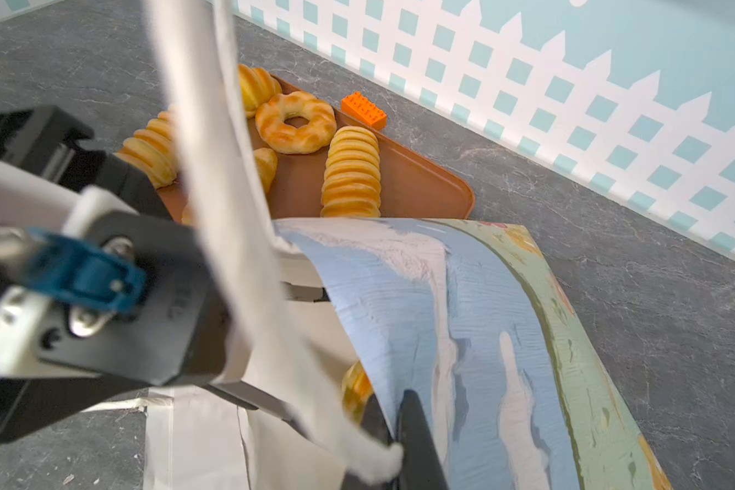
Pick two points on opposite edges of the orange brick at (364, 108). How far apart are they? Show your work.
Real size ≈ 6.9 cm
Opposite edges: (344, 98), (386, 120)
Size in pixels = √((386 − 344)² + (120 − 98)²) = 47 px
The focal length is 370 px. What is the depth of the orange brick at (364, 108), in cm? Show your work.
Distance = focal length × real size / size in pixels = 370 × 6.9 / 47 = 54.3 cm
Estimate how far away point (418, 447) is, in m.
0.073
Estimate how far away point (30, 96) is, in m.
0.476
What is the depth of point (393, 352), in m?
0.094
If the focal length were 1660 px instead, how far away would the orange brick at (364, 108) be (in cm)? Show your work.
Distance = focal length × real size / size in pixels = 1660 × 6.9 / 47 = 243.7 cm
